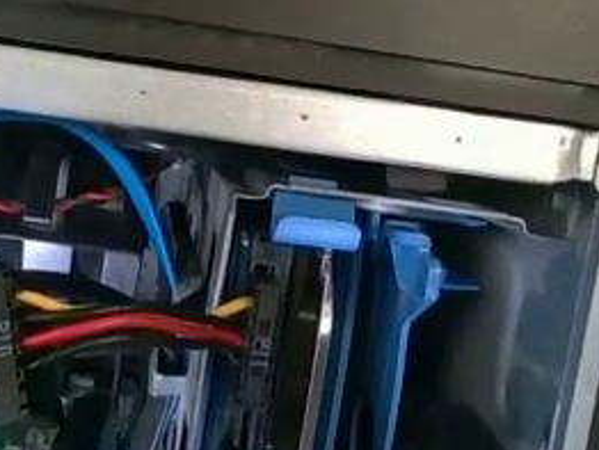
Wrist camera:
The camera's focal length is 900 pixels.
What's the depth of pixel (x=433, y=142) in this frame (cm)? about 16.4 centimetres
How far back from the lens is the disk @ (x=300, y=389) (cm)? about 18.7 centimetres
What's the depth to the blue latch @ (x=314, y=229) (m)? about 0.171 metres
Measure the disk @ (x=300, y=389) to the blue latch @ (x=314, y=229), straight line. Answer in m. about 0.036 metres
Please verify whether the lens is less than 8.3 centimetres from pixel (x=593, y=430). no
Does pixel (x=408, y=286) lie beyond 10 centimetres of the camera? yes
